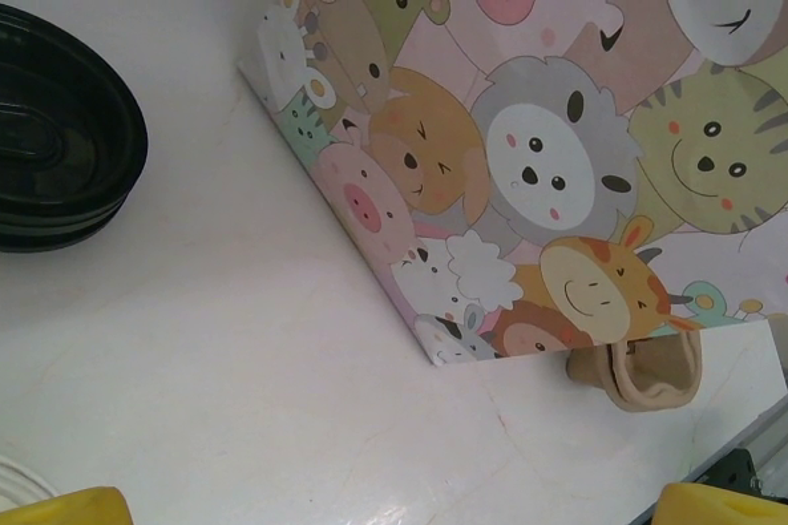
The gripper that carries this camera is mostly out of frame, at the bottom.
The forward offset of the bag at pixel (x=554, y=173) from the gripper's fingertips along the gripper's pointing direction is 13 centimeters.
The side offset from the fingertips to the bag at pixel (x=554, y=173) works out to 6 centimeters to the right.
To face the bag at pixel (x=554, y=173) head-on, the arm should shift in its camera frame up.
